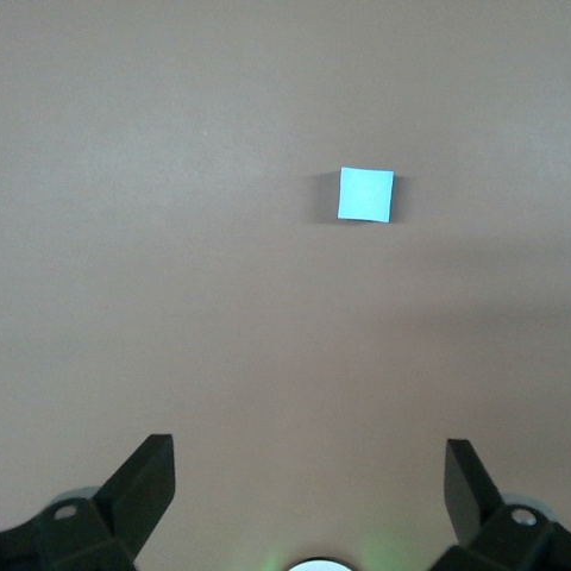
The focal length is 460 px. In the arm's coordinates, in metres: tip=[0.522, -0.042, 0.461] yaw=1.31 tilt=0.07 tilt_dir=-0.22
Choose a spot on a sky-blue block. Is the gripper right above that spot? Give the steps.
Sky-blue block: at (365, 189)
Going straight down, the gripper lands at: (330, 282)
Offset right in the picture ≈ 0.045 m
Offset up in the picture ≈ 0.119 m
Picture right, in the arm's axes = (cos(yaw), sin(yaw)) = (cos(1.31), sin(1.31)) = (0.258, 0.966)
Picture up, in the arm's axes = (-sin(yaw), cos(yaw)) = (-0.966, 0.258)
Move = offset right × picture right + offset up × picture up = 0.045 × (0.258, 0.966) + 0.119 × (-0.966, 0.258) = (-0.103, 0.074) m
Target = tip + move = (0.522, -0.042) + (-0.103, 0.074) = (0.419, 0.032) m
Length of the move = √((-0.103)² + 0.074²) = 0.127 m
Lined up (within 0.02 m)? 0.127 ≥ 0.02, so no
